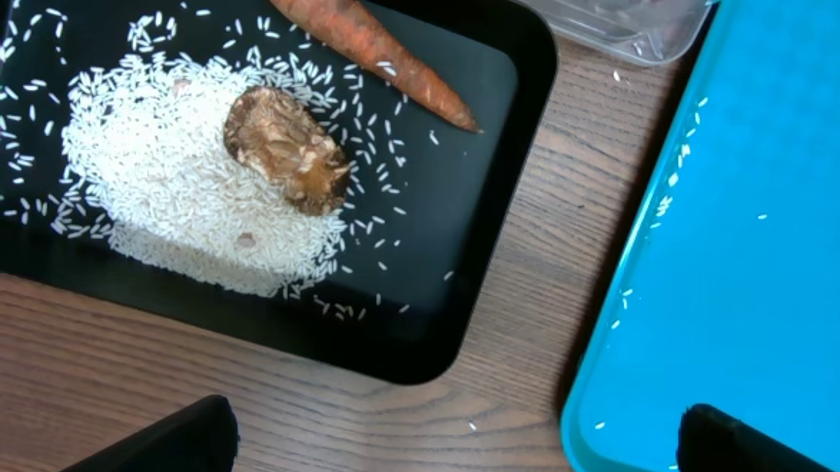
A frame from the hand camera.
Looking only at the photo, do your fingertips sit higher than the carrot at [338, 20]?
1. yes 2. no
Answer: 2
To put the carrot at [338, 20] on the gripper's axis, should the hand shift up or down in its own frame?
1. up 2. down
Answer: 1
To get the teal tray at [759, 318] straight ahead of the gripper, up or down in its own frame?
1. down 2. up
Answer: 1
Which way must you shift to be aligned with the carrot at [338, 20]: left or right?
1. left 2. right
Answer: 1
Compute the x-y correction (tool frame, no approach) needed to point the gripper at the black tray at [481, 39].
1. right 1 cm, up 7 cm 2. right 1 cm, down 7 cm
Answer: 1
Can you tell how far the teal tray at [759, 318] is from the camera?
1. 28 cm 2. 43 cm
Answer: 1
